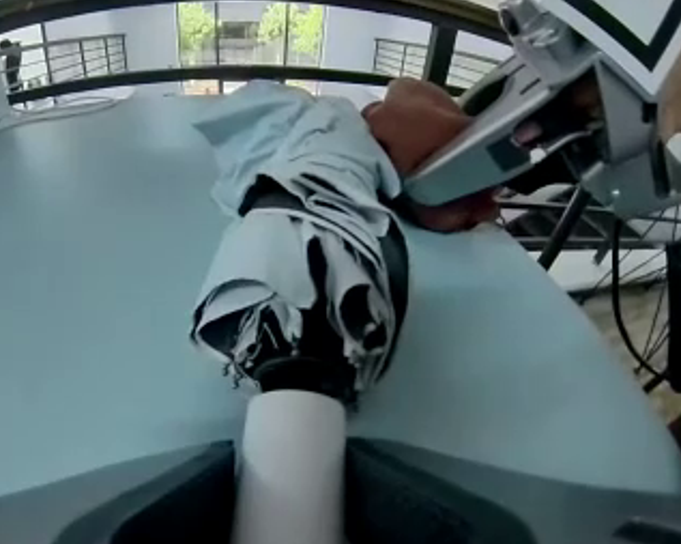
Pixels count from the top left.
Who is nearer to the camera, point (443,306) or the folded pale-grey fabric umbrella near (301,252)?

folded pale-grey fabric umbrella near (301,252)

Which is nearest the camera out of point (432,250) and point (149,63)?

point (432,250)

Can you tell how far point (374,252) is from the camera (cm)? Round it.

11

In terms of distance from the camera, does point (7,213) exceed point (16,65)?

No

